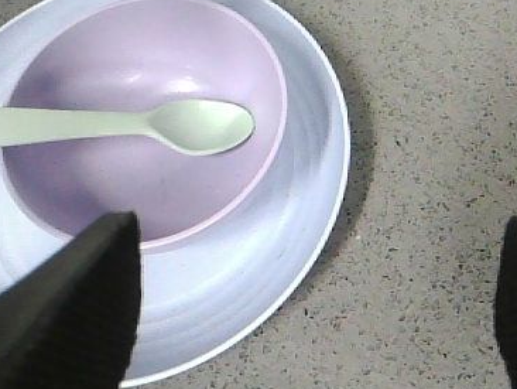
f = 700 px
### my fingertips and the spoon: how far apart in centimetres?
Looks like 25.2 cm.

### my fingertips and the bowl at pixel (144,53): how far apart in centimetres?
Looks like 28.5 cm.

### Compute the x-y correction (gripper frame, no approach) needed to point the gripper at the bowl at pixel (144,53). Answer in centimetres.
You'd move 9.5 cm to the left and 4.7 cm down.

